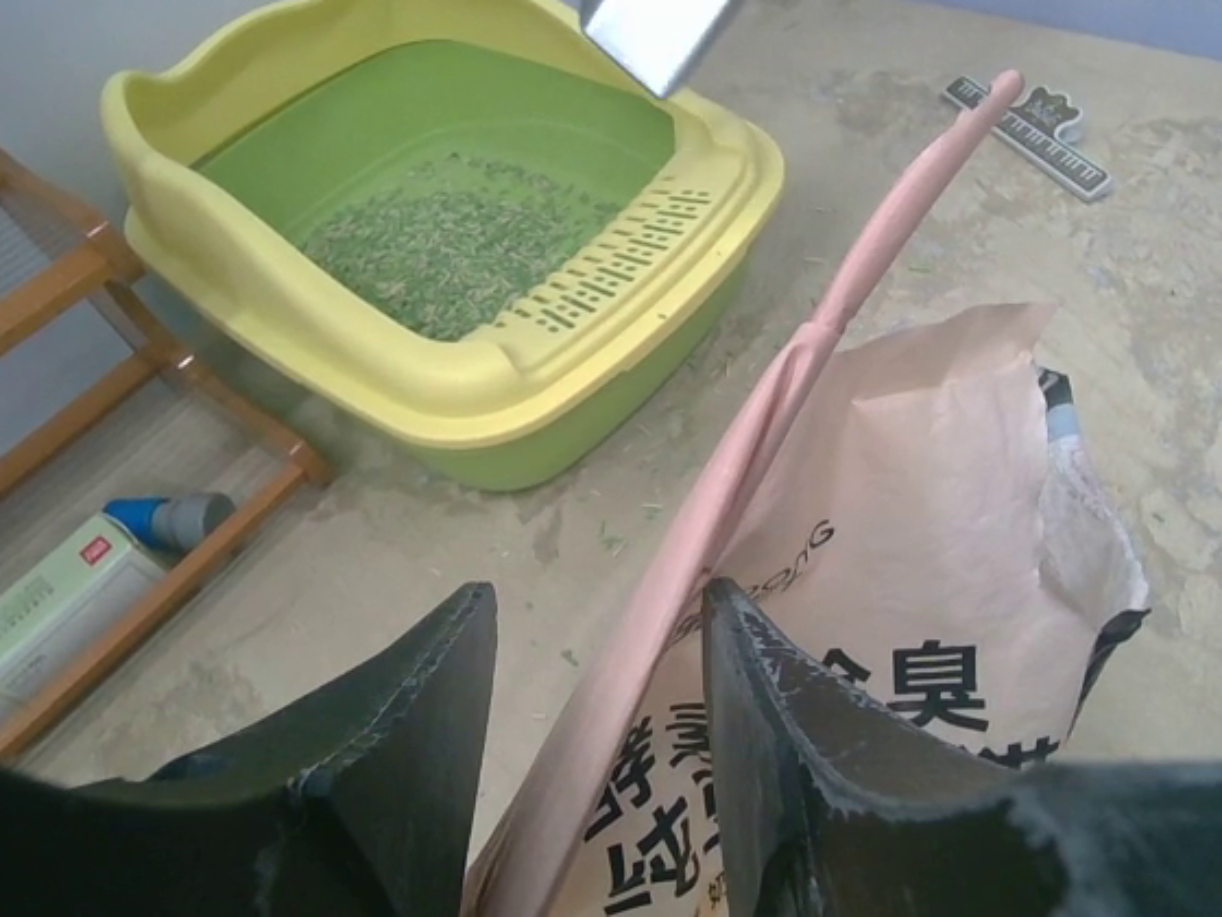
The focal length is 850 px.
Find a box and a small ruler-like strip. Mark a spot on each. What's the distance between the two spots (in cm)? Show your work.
Box: pixel (81, 588), depth ~ 39.9 cm
Small ruler-like strip: pixel (1061, 162), depth ~ 55.3 cm
Difference across the image ~ 59.9 cm
Depth difference = 55.3 - 39.9 = 15.4 cm
Total distance = sqrt(difference across the image**2 + depth difference**2) = sqrt(59.9**2 + 15.4**2) = 61.8 cm
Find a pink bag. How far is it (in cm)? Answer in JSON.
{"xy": [795, 507], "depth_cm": 16.7}
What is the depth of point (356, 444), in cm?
50.2
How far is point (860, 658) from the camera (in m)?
0.194
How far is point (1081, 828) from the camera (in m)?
0.033
